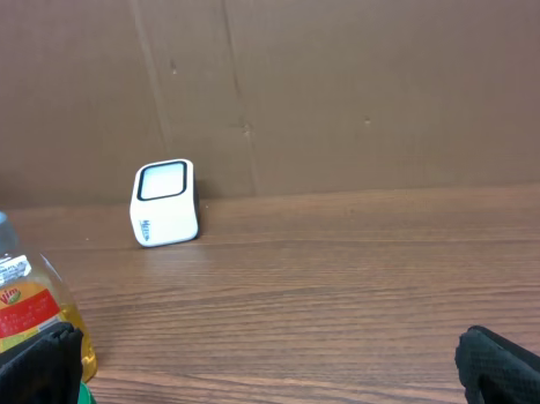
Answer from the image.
Side of the bottle with respect to the end effector: left or right? Tell me briefly.
=> Left, I think.
Forward gap along the approach axis between gripper tips and the bottle in cm? Round it. Tell me briefly.
=> 15 cm or so.
